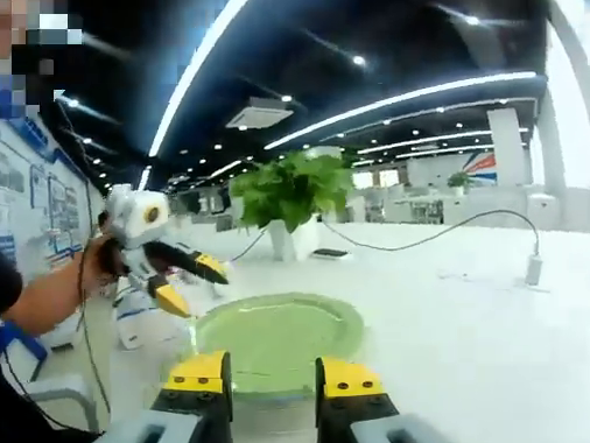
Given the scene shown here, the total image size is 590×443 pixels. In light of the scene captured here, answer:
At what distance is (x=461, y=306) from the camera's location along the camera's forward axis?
310 mm

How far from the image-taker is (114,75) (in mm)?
2138

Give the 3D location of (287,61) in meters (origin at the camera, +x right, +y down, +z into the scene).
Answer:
(-0.079, -2.188, 2.850)

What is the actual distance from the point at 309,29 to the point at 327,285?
2993mm

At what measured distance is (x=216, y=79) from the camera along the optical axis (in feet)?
9.96

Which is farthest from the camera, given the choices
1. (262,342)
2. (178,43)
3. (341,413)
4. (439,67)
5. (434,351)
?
(439,67)

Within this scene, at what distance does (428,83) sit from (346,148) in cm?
274.2

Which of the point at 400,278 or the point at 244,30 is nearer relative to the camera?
the point at 400,278

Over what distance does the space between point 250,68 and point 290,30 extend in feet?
2.84

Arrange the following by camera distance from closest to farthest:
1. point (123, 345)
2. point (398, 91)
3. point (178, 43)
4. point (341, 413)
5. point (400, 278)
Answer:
point (341, 413) < point (123, 345) < point (400, 278) < point (178, 43) < point (398, 91)

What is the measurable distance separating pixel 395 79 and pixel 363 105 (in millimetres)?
888

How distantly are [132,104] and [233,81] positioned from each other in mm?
1623

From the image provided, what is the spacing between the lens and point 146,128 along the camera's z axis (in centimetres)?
366.1

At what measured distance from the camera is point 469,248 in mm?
596

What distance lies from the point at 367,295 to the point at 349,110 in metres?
4.49

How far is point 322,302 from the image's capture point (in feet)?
0.81

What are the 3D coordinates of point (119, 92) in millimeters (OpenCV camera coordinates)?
(-2461, -1918, 2515)

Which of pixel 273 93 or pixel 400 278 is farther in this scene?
pixel 273 93

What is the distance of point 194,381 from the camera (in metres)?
0.07

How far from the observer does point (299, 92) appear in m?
3.67

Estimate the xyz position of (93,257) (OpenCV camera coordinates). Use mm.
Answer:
(-307, 48, 283)

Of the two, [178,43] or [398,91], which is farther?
[398,91]

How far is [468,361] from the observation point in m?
0.19
